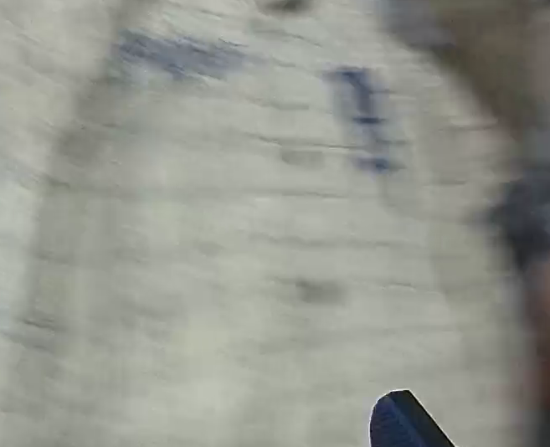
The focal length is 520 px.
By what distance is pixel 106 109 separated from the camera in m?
0.289

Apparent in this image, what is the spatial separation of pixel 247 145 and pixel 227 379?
0.504 ft

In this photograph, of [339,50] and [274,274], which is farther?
[339,50]

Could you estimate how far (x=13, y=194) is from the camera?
0.241m

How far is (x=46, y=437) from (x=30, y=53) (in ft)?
0.701

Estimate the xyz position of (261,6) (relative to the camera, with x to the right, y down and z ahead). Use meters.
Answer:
(-0.005, -0.179, 0.402)

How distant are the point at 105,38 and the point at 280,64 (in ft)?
0.468

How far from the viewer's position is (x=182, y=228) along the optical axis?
11.49 inches

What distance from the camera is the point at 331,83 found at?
16.51 inches

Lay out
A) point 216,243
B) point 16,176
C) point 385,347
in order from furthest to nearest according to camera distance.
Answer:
point 385,347, point 216,243, point 16,176

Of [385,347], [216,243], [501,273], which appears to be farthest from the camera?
[501,273]

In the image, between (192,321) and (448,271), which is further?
(448,271)

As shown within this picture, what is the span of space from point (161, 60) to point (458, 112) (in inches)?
13.51

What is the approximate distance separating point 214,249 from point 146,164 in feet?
0.211

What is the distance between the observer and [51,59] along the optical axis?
0.271 m

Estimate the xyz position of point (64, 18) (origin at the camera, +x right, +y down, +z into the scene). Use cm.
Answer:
(-12.7, -13.1, 28.6)

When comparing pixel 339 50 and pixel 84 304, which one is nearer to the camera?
pixel 84 304

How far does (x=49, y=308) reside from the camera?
0.766 feet

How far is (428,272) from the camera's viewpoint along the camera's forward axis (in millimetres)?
427

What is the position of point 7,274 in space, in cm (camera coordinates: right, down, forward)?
(-12.9, 2.5, 22.5)

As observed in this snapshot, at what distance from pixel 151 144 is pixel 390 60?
293 mm

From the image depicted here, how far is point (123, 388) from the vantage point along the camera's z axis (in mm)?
242

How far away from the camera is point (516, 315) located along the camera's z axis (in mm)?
501
